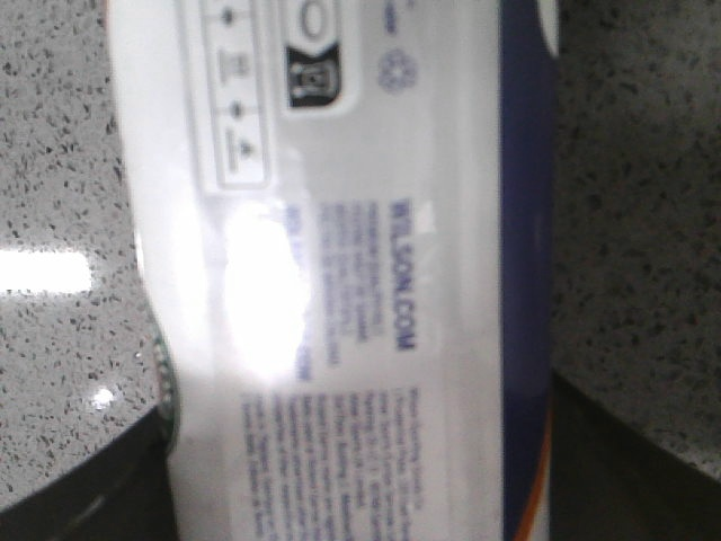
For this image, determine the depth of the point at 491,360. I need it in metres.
0.071 meters
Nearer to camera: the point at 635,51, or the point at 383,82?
the point at 383,82
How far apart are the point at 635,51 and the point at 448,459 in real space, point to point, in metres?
0.085 meters
